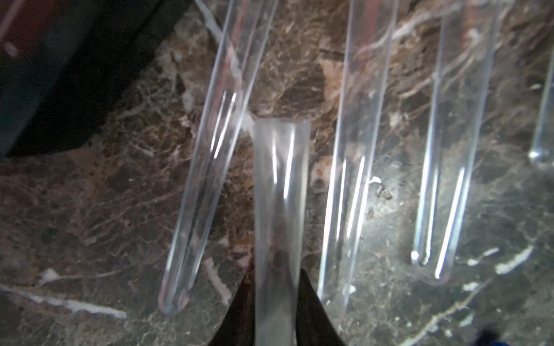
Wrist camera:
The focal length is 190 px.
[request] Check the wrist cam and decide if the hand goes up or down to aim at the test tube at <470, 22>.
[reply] up
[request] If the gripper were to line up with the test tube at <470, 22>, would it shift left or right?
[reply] right
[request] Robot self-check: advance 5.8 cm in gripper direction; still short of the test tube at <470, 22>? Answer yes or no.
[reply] No.
